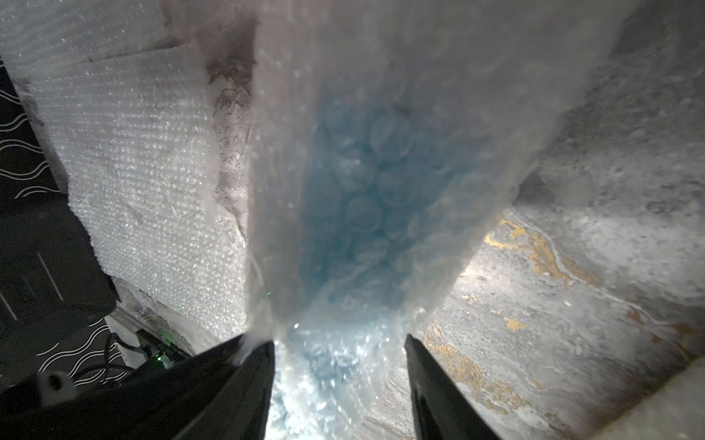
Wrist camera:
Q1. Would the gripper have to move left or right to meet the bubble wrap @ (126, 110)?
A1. Left.

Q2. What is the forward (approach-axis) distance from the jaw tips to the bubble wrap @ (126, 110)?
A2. 0.199 meters.

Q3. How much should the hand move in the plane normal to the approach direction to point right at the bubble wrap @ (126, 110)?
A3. Left by 0.218 meters and up by 0.066 meters.

